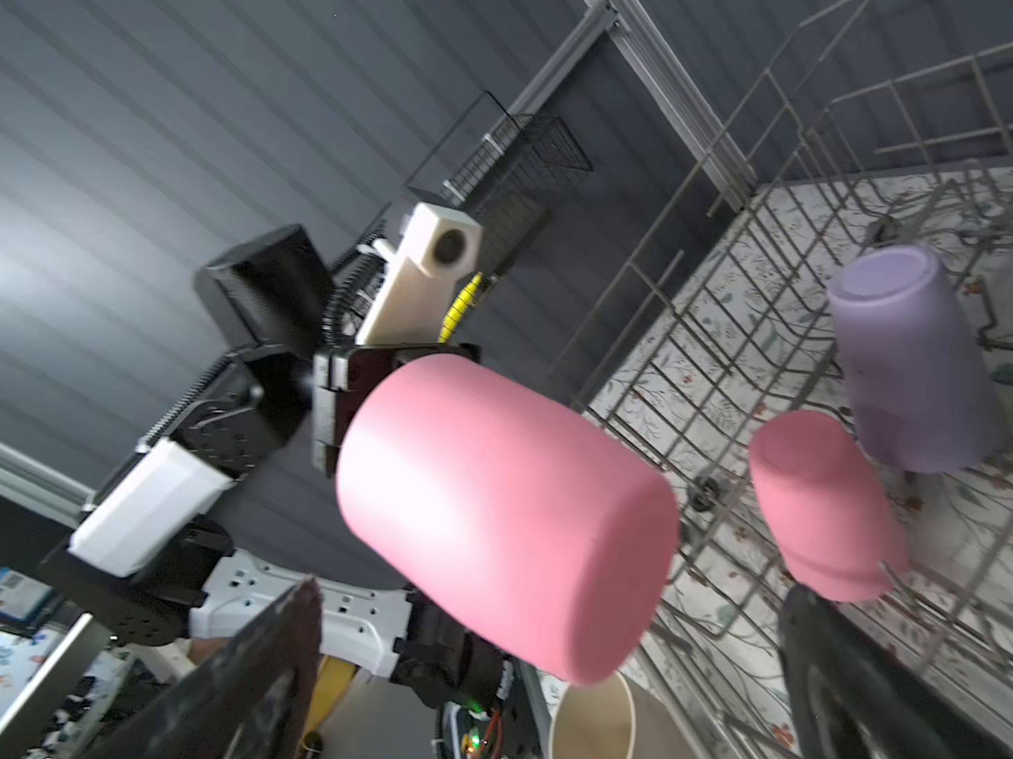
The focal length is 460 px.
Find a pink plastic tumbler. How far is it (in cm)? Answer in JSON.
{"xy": [507, 504], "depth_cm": 12.6}
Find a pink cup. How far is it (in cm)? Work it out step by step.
Position in the image: (819, 490)
Edge pixels: (772, 532), (879, 482)
Size in pixels = sqrt((879 - 772)**2 + (532 - 482)**2) = 118 px
True size ~ 7.0 cm
Distance = focal length * true size / size in pixels = 460 * 7.0 / 118 = 27.3 cm
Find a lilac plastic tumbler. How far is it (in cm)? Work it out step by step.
Position in the image: (929, 421)
Edge pixels: (886, 248), (941, 471)
Size in pixels = sqrt((941 - 886)**2 + (471 - 248)**2) = 230 px
True size ~ 14.1 cm
Distance = focal length * true size / size in pixels = 460 * 14.1 / 230 = 28.2 cm
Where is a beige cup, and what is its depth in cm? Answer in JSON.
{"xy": [613, 728], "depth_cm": 36.3}
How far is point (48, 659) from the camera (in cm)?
71.5
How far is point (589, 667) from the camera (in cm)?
12.8
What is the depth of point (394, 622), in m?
0.489
